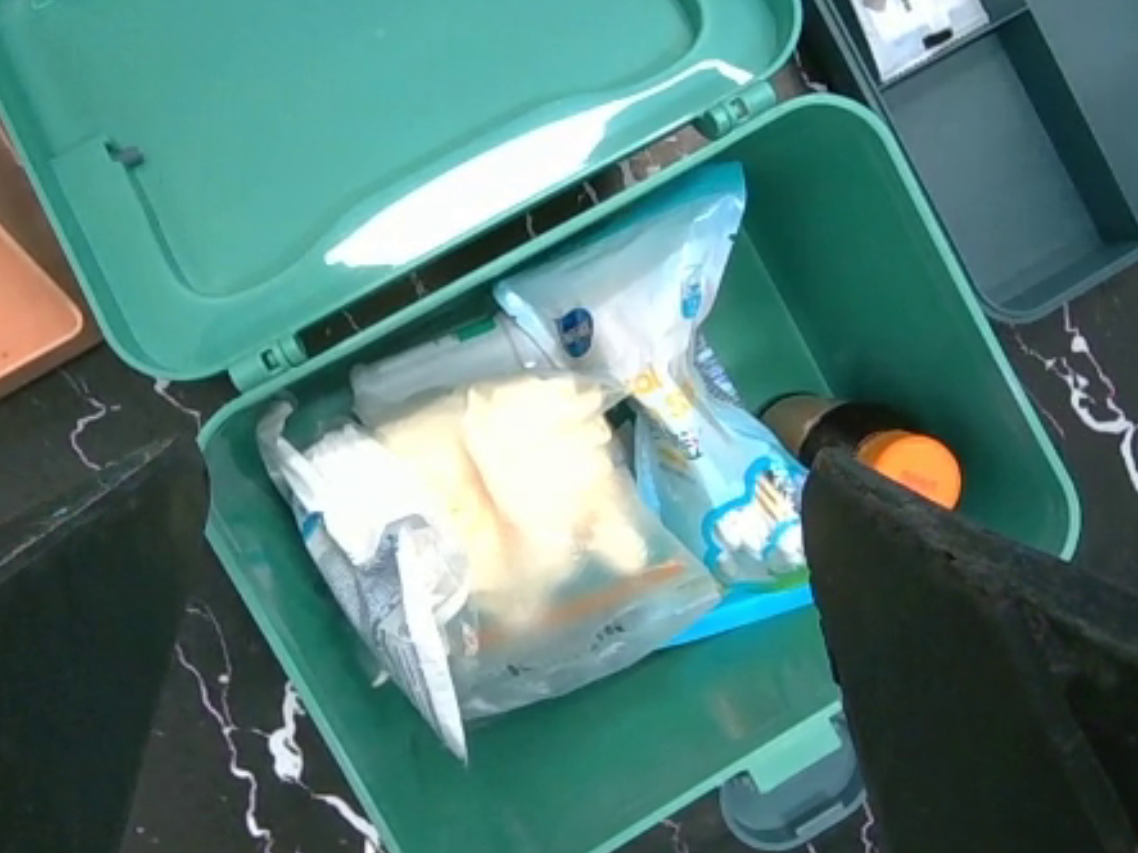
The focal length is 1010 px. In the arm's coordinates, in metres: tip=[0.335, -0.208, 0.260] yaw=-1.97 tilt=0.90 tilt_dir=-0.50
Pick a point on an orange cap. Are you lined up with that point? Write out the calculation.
Orange cap: pixel (915, 461)
Where the gripper would land, going straight down: (439, 402)
Error right in the image ≈ 0.143 m
Error up in the image ≈ -0.017 m
Image right, in the arm's axes = (cos(yaw), sin(yaw)) = (cos(-1.97), sin(-1.97)) = (-0.389, -0.921)
Image up, in the arm's axes = (-sin(yaw), cos(yaw)) = (0.921, -0.389)
Move = error right × image right + error up × image up = 0.143 × (-0.389, -0.921) + (-0.017) × (0.921, -0.389) = (-0.071, -0.125) m
New position = tip + move = (0.335, -0.208) + (-0.071, -0.125) = (0.264, -0.333) m
Distance to move = √((-0.071)² + (-0.125)²) = 0.144 m
Lined up (within 0.02 m)? 0.144 ≥ 0.02, so no
